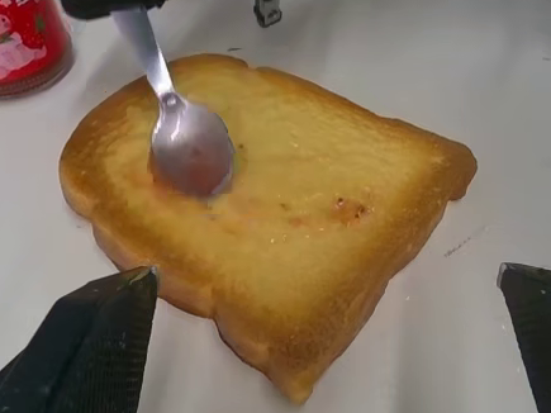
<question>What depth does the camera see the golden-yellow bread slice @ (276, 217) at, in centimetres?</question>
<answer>Approx. 16.7 centimetres</answer>
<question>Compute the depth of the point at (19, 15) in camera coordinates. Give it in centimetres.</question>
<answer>Approx. 22.4 centimetres</answer>
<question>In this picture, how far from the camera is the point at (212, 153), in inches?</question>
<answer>Approx. 6.7 inches</answer>
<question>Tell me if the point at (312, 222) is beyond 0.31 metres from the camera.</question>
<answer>No</answer>
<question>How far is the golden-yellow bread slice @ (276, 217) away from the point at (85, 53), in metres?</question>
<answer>Approx. 0.164 metres</answer>
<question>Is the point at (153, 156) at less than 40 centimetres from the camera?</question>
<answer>Yes</answer>
